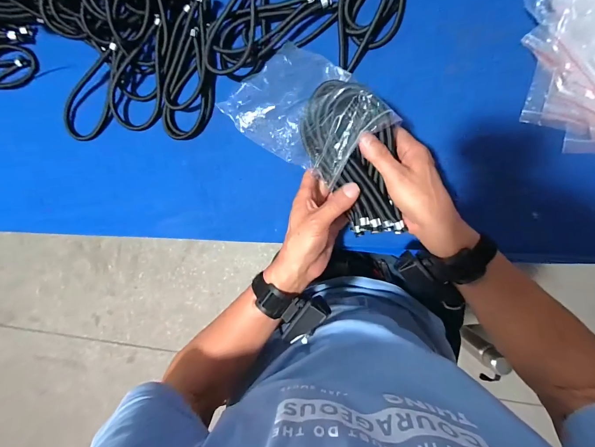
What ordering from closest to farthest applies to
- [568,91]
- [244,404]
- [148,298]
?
[244,404]
[568,91]
[148,298]

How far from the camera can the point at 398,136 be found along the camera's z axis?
338 millimetres

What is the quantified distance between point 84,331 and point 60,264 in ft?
1.101

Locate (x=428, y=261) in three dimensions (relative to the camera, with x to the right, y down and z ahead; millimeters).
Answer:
(155, 45, 338)

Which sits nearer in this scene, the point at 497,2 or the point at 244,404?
the point at 244,404

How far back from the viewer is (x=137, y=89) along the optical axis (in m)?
0.460

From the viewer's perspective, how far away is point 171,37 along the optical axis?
427 millimetres

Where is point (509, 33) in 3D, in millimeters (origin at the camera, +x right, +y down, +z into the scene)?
(312, -281, 419)

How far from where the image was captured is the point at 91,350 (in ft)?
4.246

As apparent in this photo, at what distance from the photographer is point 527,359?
1.021 feet

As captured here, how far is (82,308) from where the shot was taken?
1.291 meters

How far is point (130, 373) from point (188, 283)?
0.576 metres

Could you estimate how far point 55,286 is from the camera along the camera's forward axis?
1305mm

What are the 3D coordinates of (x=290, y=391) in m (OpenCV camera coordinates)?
(-0.007, 0.169, 0.289)

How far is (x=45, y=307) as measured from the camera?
1332 mm

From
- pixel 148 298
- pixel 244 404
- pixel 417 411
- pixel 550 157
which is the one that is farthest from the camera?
pixel 148 298

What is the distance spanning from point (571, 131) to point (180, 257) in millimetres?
1239

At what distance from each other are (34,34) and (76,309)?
1227 millimetres

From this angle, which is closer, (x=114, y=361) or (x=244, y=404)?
(x=244, y=404)

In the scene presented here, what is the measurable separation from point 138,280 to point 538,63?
1416 mm

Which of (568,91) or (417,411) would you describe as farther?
(568,91)

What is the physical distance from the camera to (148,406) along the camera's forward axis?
0.887 ft

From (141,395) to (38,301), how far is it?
4.960 ft
